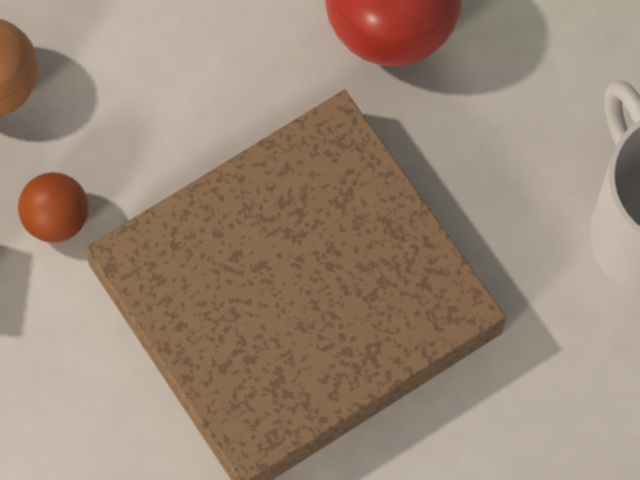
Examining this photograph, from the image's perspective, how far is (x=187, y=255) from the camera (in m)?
1.479

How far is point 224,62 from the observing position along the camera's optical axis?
1552 millimetres

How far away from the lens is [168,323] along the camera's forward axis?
1.466 meters

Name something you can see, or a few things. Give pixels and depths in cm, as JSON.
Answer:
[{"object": "ball", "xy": [53, 207], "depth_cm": 148.2}]

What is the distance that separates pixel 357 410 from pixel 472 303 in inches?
3.47

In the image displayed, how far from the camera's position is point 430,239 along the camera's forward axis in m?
1.483

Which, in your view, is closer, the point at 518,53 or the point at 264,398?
the point at 264,398

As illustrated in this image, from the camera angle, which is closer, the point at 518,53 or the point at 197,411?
the point at 197,411

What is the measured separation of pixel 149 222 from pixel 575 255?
0.243m

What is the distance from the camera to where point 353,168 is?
149.6cm

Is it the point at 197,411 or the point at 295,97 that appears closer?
the point at 197,411

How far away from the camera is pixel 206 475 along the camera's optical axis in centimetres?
147.4

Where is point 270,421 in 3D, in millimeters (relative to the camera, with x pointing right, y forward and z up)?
(-27, 1449, -99)

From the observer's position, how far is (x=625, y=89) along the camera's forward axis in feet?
4.802

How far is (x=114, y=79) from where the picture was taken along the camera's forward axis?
1.548m

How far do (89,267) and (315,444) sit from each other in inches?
6.64

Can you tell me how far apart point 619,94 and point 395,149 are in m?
0.143

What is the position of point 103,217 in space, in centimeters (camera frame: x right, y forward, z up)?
(-12.3, 152.1, 1.3)
